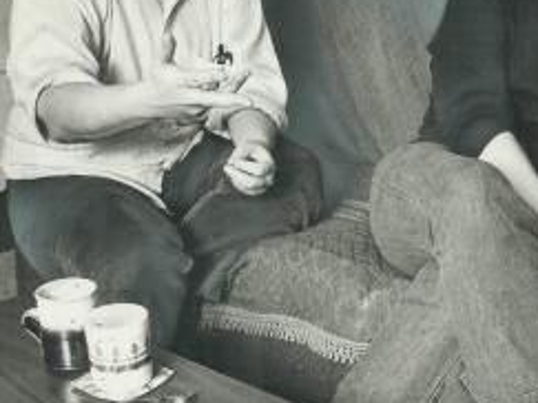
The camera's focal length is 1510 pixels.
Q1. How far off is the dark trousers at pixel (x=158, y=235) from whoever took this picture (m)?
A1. 1.81 m

